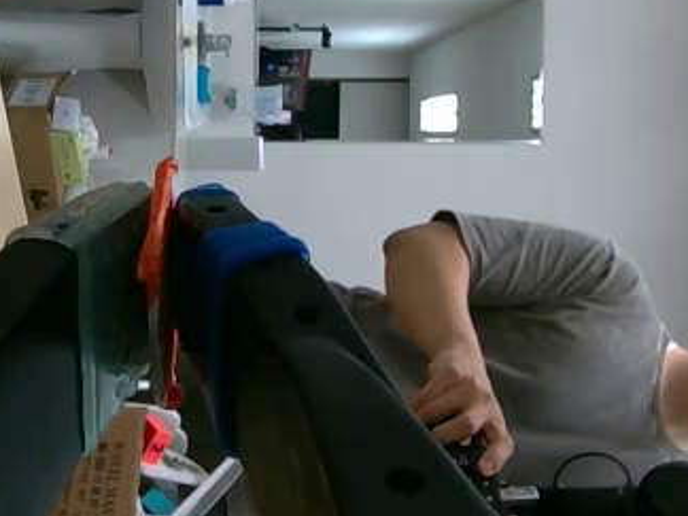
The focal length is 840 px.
From the camera's point of view, is the person @ (x=551, y=321) or the point at (x=100, y=69) farther away?
a) the person @ (x=551, y=321) b) the point at (x=100, y=69)
b) the point at (x=100, y=69)
What depth would a depth sensor at the camera report for the point at (x=334, y=130)?
a) 1.52 meters b) 4.73 meters c) 2.68 meters
c) 2.68 meters
From this vantage point, how far off is the point at (x=117, y=149)?
a) 2.35 meters b) 1.34 meters c) 0.76 meters d) 4.13 meters
a) 2.35 meters
